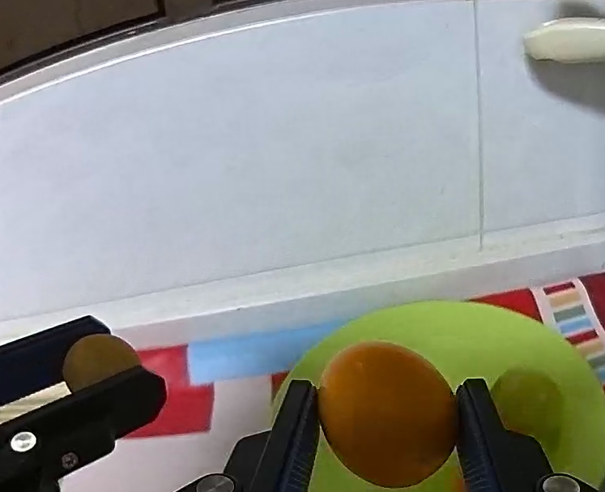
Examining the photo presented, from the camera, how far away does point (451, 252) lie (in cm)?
39.1

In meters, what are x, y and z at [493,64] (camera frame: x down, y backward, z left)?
(-0.127, -0.310, -0.128)

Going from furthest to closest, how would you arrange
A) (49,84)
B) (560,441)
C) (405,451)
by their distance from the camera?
(49,84) → (560,441) → (405,451)

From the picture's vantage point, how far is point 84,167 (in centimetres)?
34.4

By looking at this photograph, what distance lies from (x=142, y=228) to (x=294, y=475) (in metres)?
0.31

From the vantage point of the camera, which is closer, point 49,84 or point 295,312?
point 49,84

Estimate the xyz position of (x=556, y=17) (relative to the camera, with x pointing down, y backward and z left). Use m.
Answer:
(-0.163, -0.289, -0.171)

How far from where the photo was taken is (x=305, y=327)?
40.0 centimetres

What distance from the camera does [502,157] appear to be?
348 millimetres

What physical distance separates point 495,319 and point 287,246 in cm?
16.8

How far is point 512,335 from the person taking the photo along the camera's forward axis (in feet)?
1.12

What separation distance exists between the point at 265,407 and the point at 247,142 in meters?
0.19

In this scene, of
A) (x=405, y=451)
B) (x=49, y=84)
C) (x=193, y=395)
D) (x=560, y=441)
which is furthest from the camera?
(x=193, y=395)

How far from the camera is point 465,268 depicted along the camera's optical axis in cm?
38.1

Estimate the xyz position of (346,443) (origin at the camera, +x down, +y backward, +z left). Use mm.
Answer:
(44, -105, -9)

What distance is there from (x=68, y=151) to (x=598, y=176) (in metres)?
0.42

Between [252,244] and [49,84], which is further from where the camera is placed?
[252,244]

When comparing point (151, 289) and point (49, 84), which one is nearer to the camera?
point (49, 84)

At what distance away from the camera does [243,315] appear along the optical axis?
39.7 cm

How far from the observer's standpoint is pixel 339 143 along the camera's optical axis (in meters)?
0.34

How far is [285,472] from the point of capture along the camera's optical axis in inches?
3.29

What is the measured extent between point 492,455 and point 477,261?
0.32 metres

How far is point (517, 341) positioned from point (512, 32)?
22.2 centimetres
